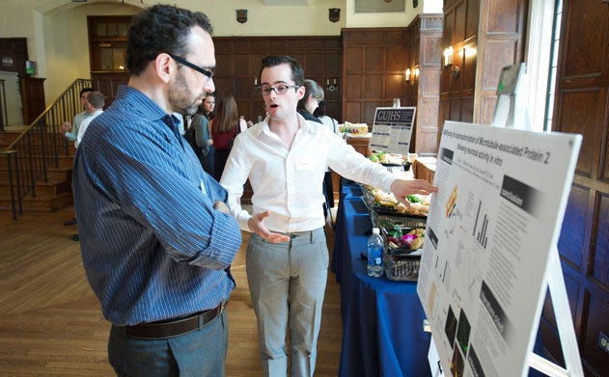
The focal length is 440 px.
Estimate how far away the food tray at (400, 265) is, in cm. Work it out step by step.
Edge pixels: (384, 265), (420, 265)
Actual span ≈ 14.2 cm
Span in pixels = 420 - 384 = 36 px
Distance = focal length · actual span / span in pixels = 440 · 14.2 / 36 = 173.6 cm
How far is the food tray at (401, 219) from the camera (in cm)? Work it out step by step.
Edge pixels: (369, 218), (426, 224)
Actual span ≈ 28.2 cm
Span in pixels = √((426 - 369)² + (224 - 218)²) = 57 px
Distance = focal length · actual span / span in pixels = 440 · 28.2 / 57 = 217.7 cm
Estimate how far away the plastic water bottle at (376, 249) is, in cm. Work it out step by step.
Edge pixels: (375, 227), (375, 277)
Actual span ≈ 20.8 cm
Span in pixels = 277 - 227 = 50 px
Distance = focal length · actual span / span in pixels = 440 · 20.8 / 50 = 183.0 cm
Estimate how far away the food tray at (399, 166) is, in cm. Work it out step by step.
Edge pixels: (381, 164), (411, 163)
Actual span ≈ 25.8 cm
Span in pixels = √((411 - 381)² + (164 - 163)²) = 30 px
Distance = focal length · actual span / span in pixels = 440 · 25.8 / 30 = 378.4 cm
